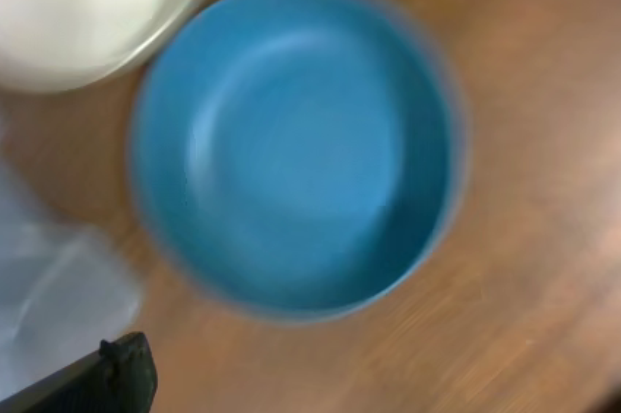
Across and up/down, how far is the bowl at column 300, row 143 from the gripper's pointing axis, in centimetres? Left by 5.7 centimetres, down by 3.8 centimetres
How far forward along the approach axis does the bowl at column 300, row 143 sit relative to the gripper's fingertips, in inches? 9.3 inches
